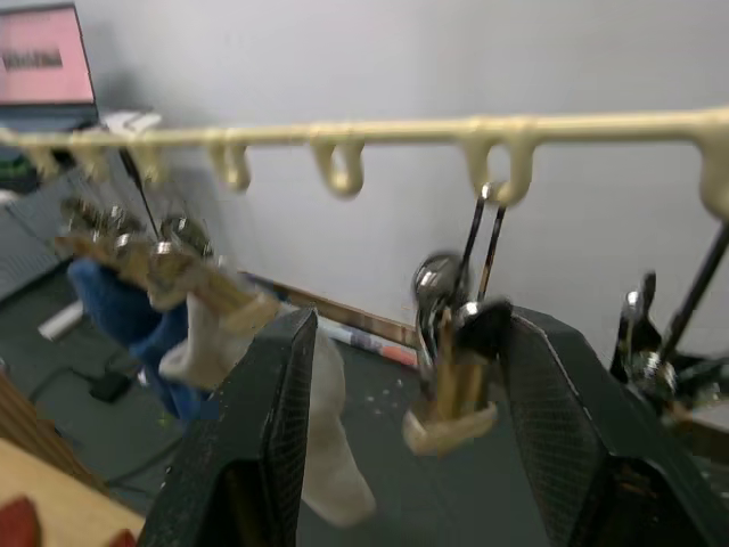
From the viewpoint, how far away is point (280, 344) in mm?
80

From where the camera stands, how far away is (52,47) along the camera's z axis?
1026mm

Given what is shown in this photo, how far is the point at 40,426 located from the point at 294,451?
1.775 feet

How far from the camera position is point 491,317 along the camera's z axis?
9.8 cm

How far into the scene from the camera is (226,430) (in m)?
0.06

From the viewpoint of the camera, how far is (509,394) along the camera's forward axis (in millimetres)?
91

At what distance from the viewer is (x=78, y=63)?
3.334ft

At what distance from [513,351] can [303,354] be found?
0.04 m

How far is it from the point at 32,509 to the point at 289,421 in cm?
33.7

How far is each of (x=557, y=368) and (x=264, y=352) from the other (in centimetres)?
5.0

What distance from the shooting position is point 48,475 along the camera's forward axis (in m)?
0.32

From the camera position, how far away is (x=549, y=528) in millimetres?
74

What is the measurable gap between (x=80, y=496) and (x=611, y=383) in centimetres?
36.4

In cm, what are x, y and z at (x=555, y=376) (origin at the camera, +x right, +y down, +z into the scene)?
(3.2, 1.7, 7.2)

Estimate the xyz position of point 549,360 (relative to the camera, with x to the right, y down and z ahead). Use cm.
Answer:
(3.2, 1.5, 7.5)

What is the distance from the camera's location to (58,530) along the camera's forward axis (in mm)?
289

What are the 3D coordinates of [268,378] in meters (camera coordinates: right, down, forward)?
(-0.015, 0.017, 0.072)
